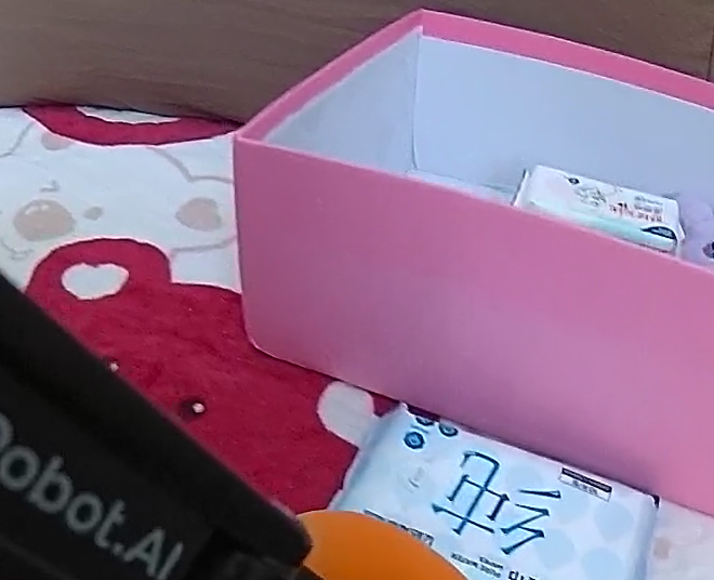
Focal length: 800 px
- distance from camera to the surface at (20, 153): 54.5 cm
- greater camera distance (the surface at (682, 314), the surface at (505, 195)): the surface at (505, 195)
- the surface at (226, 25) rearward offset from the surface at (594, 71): 9.2 cm
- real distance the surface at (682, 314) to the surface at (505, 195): 24.5 cm
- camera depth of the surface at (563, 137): 46.5 cm
